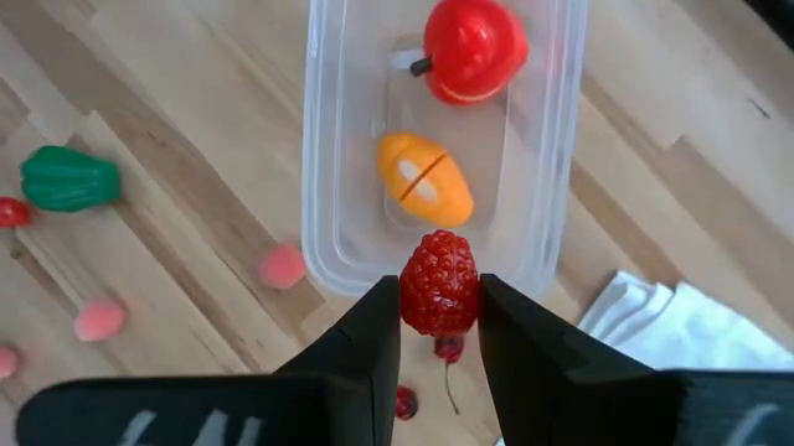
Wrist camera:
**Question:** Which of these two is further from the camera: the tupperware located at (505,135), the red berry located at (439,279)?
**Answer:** tupperware

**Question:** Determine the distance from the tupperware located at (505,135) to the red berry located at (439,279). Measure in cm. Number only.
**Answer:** 18.5

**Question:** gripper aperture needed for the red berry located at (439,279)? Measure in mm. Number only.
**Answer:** 19

